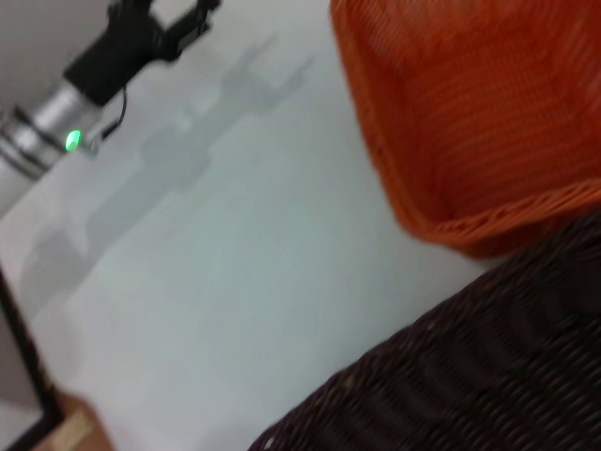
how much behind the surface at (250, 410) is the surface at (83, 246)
6.0 in

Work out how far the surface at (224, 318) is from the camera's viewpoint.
19.4 in

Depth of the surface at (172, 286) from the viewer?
20.9 in

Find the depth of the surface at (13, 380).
54.9 in

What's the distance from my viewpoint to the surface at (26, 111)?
19.3 in

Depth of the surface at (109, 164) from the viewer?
25.4 in

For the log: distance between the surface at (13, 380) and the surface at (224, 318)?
45.0 in

